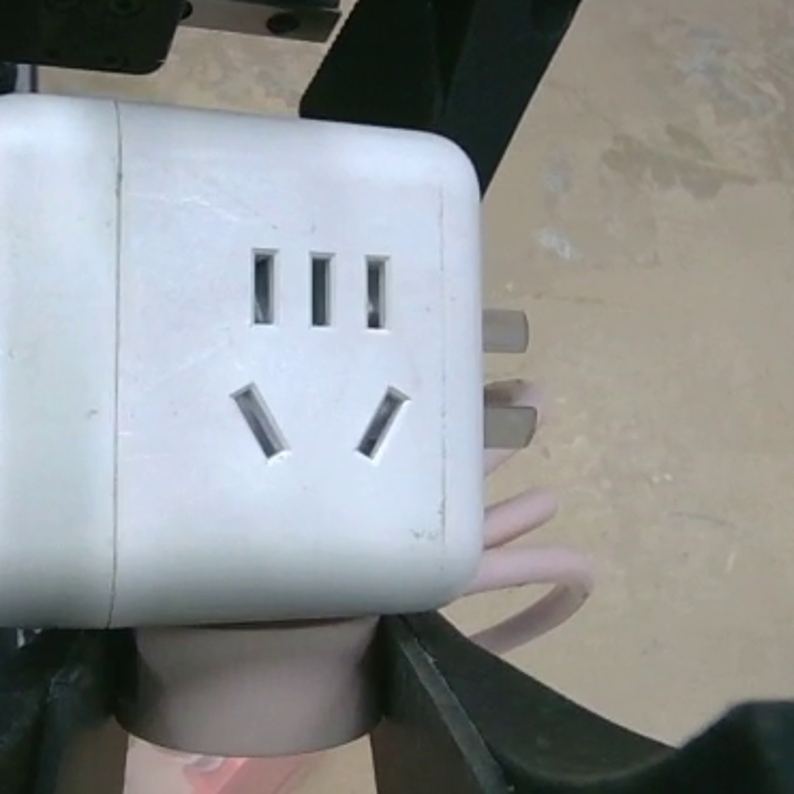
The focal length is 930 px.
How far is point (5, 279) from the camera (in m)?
0.093
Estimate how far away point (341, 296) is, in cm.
10.2
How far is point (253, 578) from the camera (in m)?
0.098
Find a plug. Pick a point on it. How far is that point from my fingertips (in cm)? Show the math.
Where the fingertips would meet: at (251, 565), depth ≈ 14.8 cm
Plug: at (223, 324), depth ≈ 9.8 cm
Forward = object depth - fingertip depth = 9.8 - 14.8 = -5.0 cm
Right of the fingertips ≈ -0.2 cm
Down from the fingertips ≈ -3.4 cm
Straight-line distance = sqrt(forward^2 + right^2 + down^2) = sqrt((-5.0)^2 + (-0.2)^2 + (-3.4)^2) = 6.0 cm
